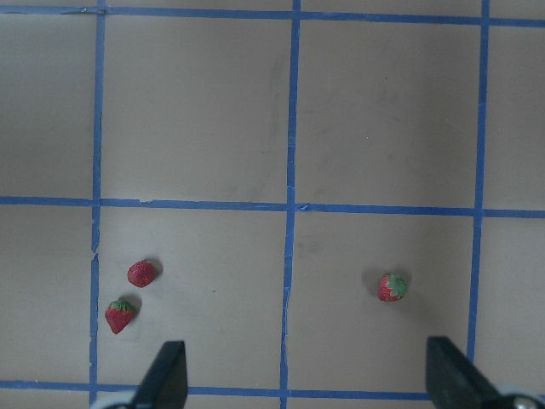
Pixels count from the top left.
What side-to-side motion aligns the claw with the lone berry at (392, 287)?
Looks like 12.7 centimeters to the right.
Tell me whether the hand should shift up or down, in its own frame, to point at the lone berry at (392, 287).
It's down in the gripper's frame.
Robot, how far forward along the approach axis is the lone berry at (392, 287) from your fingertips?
Estimated 31.1 centimeters.
